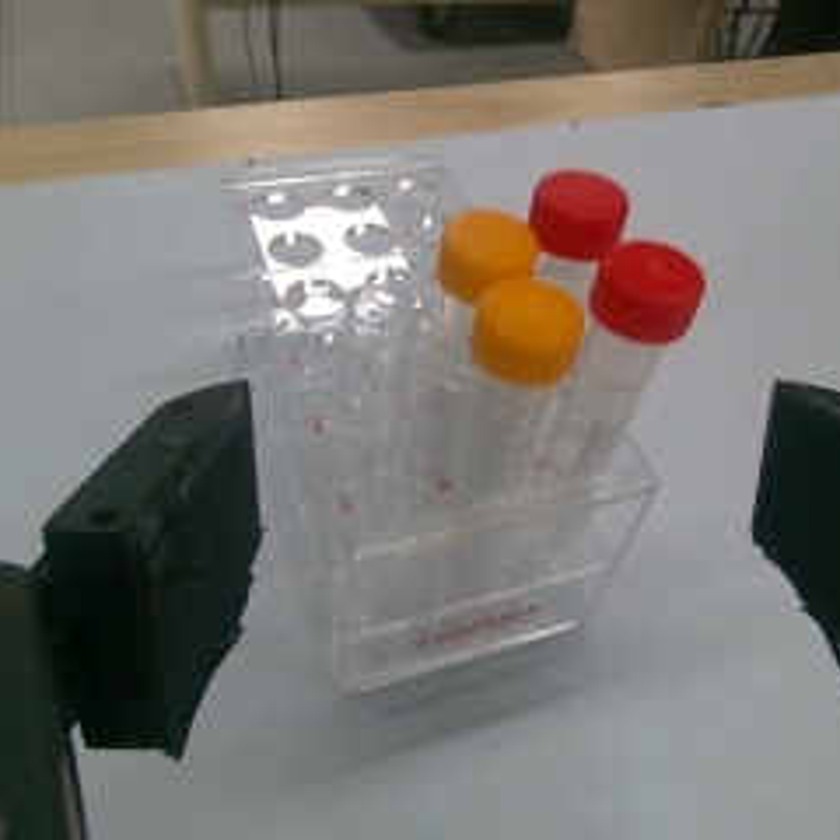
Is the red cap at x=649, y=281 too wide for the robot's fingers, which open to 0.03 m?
No.
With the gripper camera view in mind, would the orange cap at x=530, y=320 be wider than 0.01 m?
Yes.
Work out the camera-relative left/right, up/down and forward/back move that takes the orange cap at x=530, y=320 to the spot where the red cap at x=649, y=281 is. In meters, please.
Right: 0.02 m / up: 0.01 m / back: 0.00 m.
